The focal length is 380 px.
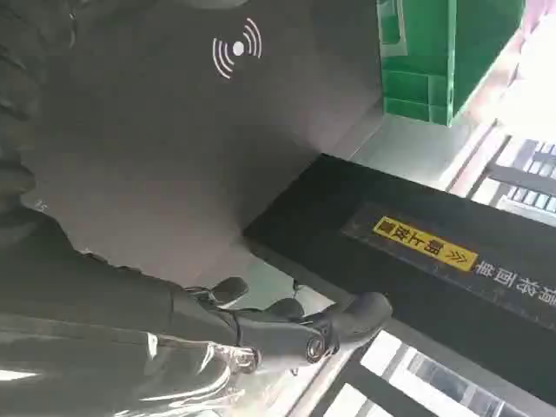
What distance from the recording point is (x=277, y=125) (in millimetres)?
393

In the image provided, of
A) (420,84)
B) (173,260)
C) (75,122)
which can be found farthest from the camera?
(420,84)

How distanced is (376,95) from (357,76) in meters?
0.064

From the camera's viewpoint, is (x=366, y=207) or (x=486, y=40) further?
(x=486, y=40)

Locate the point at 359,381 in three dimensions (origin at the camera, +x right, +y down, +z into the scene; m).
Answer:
(0.584, 1.245, 2.657)

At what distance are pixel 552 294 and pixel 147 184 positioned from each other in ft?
1.061

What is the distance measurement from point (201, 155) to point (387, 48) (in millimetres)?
311

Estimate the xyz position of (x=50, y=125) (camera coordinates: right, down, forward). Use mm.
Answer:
(-142, -52, 240)

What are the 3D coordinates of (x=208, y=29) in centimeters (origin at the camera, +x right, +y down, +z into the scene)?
(-5.4, -13.9, 29.4)

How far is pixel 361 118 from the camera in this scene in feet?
1.682

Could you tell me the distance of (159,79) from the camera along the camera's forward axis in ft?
0.923

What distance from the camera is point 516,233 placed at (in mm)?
313

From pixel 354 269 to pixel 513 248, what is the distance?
0.134 meters

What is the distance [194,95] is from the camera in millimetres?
308

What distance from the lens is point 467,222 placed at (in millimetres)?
335

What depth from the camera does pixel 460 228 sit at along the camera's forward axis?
0.332 m

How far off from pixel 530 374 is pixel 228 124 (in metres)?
0.303

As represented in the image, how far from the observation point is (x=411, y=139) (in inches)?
26.42

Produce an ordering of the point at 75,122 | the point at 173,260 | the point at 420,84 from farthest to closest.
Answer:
the point at 420,84
the point at 173,260
the point at 75,122

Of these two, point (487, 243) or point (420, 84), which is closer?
point (487, 243)

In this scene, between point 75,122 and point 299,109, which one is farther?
point 299,109

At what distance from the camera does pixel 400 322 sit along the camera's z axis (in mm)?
292

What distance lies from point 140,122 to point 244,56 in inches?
4.36
